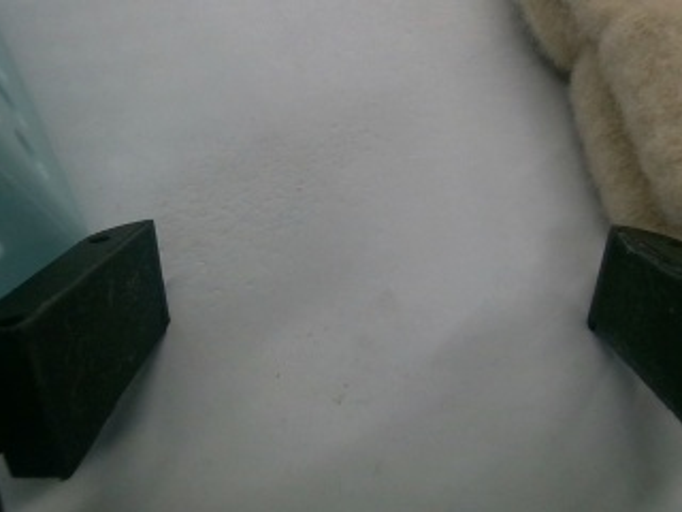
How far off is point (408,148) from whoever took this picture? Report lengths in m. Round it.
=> I'd say 0.12 meters.
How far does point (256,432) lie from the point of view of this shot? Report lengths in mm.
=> Somewhere near 87 millimeters.
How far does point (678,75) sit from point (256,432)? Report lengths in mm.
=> 108 millimeters
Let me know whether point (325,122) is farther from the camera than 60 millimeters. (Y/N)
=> Y
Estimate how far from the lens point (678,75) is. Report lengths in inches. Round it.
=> 4 inches or so.
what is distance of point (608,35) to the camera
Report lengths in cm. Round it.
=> Close to 10 centimeters.
